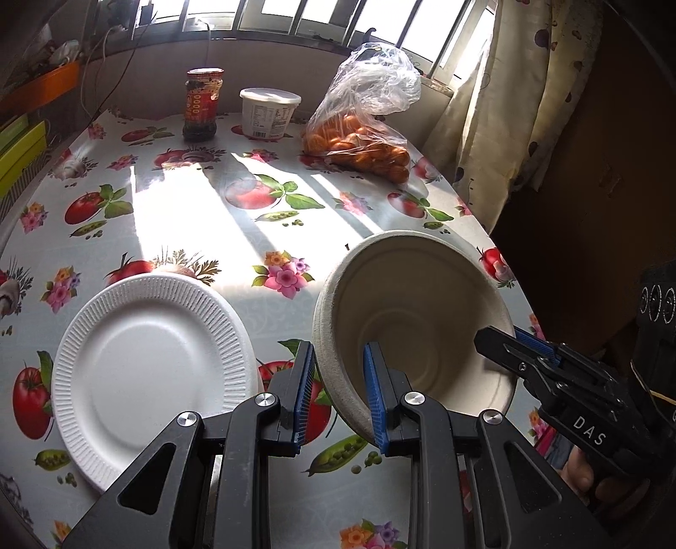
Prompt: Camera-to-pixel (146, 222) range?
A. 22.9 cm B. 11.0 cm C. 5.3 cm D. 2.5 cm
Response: A

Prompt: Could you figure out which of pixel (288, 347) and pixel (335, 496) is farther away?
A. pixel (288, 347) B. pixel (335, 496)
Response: A

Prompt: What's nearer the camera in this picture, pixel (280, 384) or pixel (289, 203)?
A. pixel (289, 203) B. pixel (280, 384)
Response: B

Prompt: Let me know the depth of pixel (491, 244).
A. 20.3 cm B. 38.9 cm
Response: B

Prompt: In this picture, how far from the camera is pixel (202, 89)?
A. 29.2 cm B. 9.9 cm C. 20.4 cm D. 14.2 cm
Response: A

